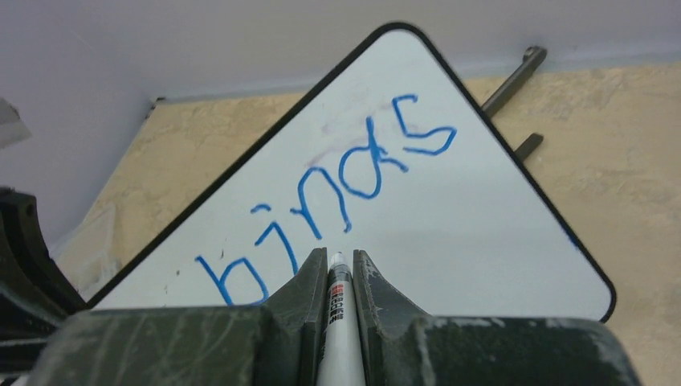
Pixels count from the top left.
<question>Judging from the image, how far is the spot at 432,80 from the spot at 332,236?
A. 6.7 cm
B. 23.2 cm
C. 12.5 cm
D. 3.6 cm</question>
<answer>C. 12.5 cm</answer>
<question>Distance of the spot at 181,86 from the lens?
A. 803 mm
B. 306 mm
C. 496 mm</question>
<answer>A. 803 mm</answer>
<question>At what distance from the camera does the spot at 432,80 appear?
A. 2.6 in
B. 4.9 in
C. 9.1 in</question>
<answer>C. 9.1 in</answer>
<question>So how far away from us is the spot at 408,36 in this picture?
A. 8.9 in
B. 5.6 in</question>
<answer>A. 8.9 in</answer>
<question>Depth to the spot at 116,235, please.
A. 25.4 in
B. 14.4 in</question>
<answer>A. 25.4 in</answer>
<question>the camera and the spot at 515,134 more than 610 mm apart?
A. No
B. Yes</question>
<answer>A. No</answer>
